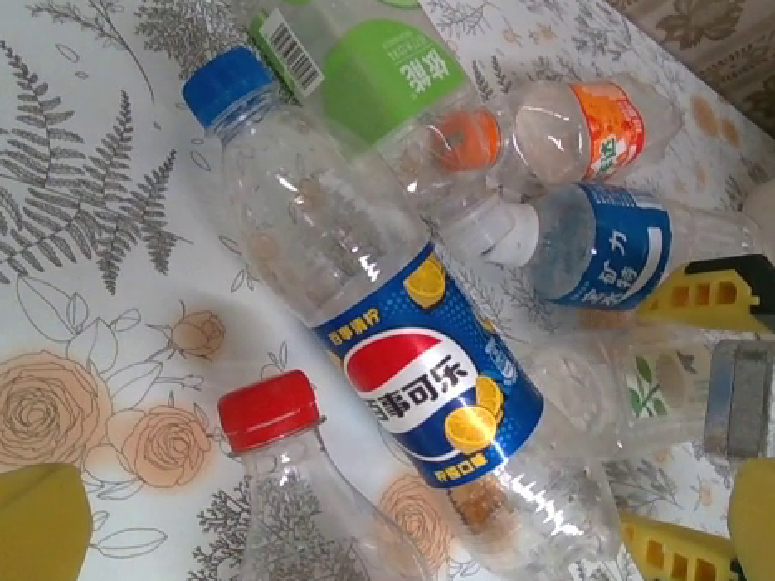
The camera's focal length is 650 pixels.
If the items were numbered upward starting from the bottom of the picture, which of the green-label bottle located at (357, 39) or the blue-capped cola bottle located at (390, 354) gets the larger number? the green-label bottle
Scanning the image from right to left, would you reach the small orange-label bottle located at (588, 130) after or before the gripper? before
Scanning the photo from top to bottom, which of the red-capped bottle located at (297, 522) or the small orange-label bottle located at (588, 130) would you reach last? the red-capped bottle
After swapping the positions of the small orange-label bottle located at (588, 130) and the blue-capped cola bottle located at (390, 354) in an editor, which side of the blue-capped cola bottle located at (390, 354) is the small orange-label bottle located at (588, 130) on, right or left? left
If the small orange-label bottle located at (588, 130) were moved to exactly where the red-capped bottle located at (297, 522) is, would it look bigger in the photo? yes
